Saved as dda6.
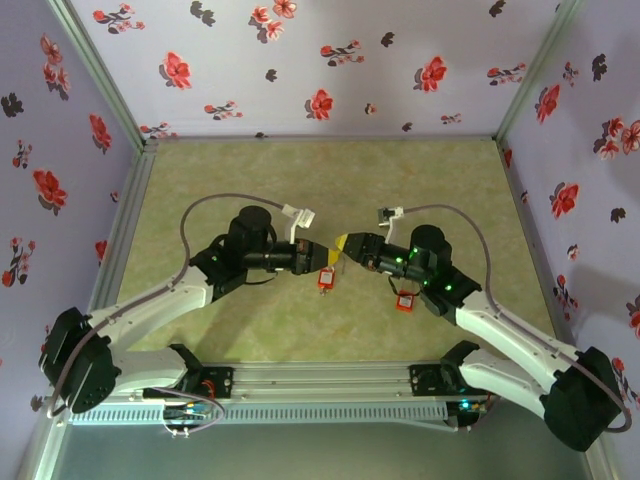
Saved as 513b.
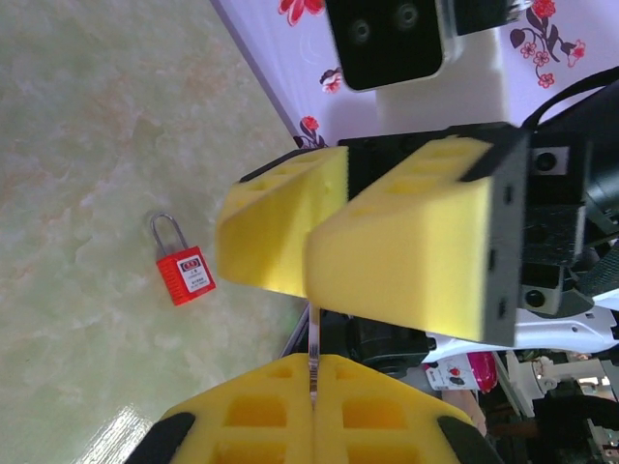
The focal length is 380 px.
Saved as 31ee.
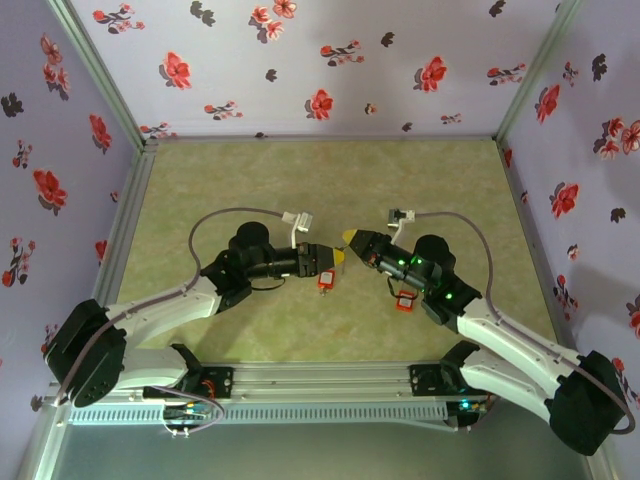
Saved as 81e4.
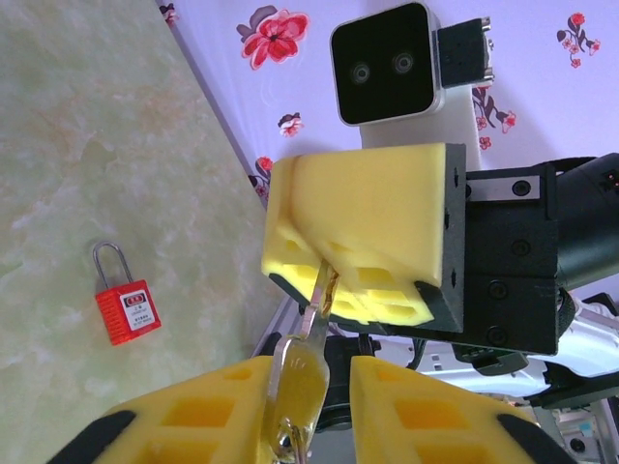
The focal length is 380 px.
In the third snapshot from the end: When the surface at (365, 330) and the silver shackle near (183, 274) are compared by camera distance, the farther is the surface at (365, 330).
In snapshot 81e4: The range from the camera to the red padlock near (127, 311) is 30.9 centimetres.
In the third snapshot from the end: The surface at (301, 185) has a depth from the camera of 11.3 centimetres.
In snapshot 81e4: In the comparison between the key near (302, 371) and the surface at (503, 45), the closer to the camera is the key near (302, 371).
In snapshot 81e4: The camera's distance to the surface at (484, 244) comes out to 13.2 centimetres.
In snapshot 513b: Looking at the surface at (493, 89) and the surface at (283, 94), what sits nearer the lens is the surface at (493, 89).
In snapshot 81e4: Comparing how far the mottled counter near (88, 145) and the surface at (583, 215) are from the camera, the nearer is the surface at (583, 215).
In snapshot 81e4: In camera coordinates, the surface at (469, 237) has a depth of 13.5 centimetres.
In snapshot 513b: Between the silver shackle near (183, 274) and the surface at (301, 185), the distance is 25.9 centimetres.
